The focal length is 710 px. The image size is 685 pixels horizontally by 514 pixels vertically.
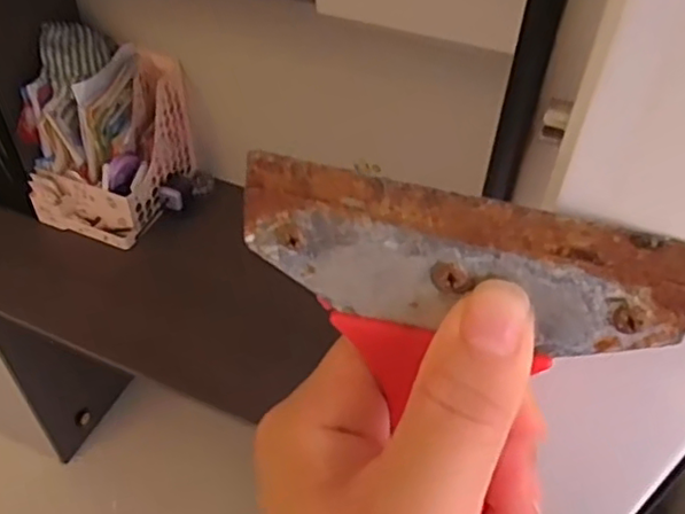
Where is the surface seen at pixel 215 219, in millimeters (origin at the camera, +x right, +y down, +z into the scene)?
(-302, -85, 1641)

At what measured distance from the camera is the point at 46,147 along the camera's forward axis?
1.435 meters

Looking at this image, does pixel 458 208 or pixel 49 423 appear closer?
pixel 458 208

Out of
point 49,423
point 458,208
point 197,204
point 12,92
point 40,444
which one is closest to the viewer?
point 458,208

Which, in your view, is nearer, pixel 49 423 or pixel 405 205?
pixel 405 205

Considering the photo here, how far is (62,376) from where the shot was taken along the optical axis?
1785 millimetres

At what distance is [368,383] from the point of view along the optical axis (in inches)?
6.88

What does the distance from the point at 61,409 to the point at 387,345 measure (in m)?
1.852

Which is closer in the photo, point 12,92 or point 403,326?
point 403,326

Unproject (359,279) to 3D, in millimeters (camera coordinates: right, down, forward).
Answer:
(3, 6, 166)

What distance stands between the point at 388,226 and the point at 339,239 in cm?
1.2

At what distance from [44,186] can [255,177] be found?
146.1cm

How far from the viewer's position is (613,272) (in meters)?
0.149

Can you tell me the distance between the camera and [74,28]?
56.45 inches

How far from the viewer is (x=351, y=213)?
15.9 cm

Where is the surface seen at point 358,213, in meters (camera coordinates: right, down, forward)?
(0.003, -0.009, 0.158)

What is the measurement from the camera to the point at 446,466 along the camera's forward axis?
0.144 m

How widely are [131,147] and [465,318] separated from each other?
55.68 inches

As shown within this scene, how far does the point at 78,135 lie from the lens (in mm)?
1423

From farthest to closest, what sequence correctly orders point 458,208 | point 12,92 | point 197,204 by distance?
point 197,204 → point 12,92 → point 458,208

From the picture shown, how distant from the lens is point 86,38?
1.443 metres

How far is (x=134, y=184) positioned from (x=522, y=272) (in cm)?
142.0
